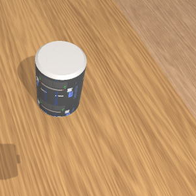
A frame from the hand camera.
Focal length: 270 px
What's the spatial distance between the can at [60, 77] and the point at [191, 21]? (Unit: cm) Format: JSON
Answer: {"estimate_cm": 165.9}
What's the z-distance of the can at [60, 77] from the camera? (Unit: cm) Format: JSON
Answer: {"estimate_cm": 36.7}
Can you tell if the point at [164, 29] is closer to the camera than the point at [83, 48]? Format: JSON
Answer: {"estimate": false}
